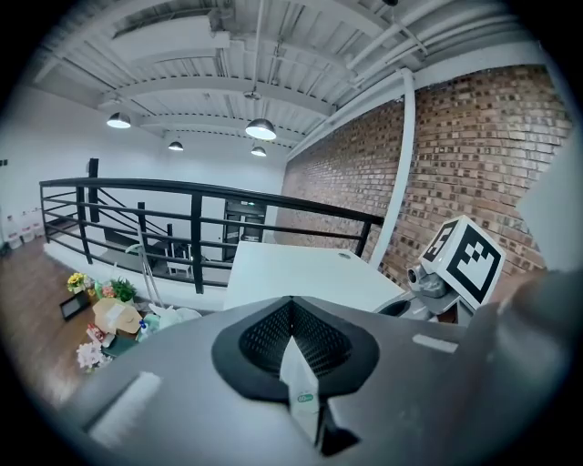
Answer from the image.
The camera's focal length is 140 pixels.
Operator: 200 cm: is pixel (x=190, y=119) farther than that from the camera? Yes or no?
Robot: yes
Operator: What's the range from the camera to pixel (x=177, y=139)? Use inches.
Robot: 161.8
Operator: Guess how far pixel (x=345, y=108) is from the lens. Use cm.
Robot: 162.0
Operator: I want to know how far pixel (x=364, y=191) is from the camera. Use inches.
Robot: 57.7
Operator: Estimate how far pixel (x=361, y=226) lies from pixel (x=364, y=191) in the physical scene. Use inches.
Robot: 16.1
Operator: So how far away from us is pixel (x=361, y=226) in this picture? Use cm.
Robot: 148.2
